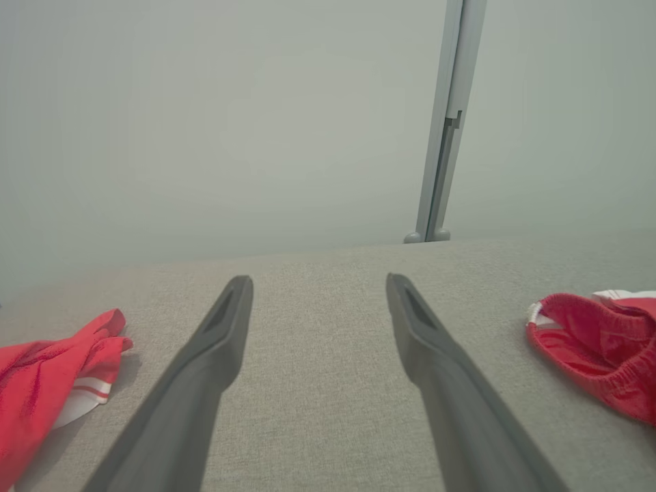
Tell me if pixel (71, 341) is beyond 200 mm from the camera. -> yes
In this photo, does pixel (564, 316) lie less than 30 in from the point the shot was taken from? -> yes
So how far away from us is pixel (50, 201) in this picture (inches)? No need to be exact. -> about 24 in
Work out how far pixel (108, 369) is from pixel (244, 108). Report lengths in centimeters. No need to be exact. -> about 50 cm
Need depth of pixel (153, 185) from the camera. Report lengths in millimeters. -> about 641 mm
